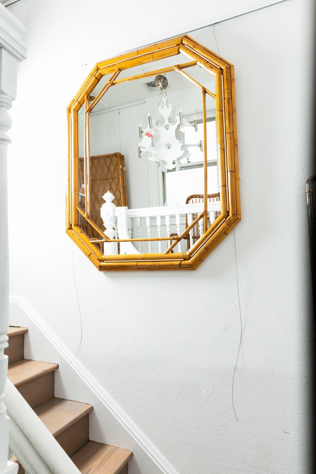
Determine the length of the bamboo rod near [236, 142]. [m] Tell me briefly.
About 0.66 metres, I think.
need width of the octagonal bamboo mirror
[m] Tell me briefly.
I'd estimate 0.80 metres.
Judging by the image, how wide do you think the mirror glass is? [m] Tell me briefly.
Best guess: 0.66 metres.
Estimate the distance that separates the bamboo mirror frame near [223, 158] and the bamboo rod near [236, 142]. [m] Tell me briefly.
About 0.08 metres.
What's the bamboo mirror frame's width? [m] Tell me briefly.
About 0.78 metres, judging by the image.
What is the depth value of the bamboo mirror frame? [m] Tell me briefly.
Roughly 1.65 metres from the viewpoint.
